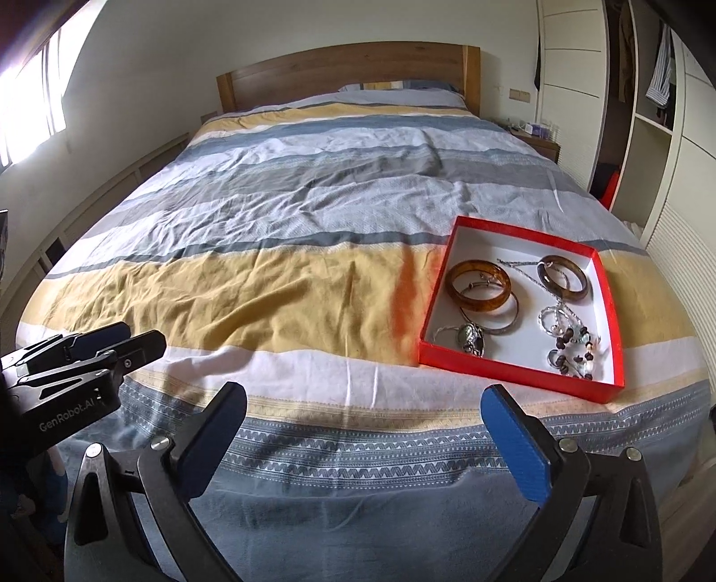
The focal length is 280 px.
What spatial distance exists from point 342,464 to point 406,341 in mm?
129

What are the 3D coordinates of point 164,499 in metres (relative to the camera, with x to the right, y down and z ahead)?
(-0.045, 0.044, 0.038)

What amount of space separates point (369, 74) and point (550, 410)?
6.507 ft

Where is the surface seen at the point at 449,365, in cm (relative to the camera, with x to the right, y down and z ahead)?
(7.3, 5.1, 22.4)

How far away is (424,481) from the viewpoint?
0.515 feet

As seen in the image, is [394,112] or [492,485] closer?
[492,485]

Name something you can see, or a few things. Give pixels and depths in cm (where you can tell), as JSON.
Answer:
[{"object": "window", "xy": [31, 112]}, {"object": "wooden headboard", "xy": [349, 76], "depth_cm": 136.2}, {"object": "red box", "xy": [515, 370], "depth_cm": 19.6}, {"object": "amber bangle", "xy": [480, 292]}, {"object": "nightstand", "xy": [537, 139], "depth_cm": 125.9}, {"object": "dark pendant", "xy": [471, 339], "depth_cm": 24.5}]

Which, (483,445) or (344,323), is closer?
(483,445)

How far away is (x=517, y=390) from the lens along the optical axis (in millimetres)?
201

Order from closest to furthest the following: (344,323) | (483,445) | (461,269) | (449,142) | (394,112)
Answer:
1. (483,445)
2. (344,323)
3. (461,269)
4. (449,142)
5. (394,112)

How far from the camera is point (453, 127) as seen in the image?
861mm

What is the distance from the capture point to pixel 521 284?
29.2cm

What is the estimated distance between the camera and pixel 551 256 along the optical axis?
299mm

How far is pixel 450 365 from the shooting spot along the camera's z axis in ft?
0.73

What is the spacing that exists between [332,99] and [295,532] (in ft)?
5.73

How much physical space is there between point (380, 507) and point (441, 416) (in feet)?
0.30

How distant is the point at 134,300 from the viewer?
13.05 inches

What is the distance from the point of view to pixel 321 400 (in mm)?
213
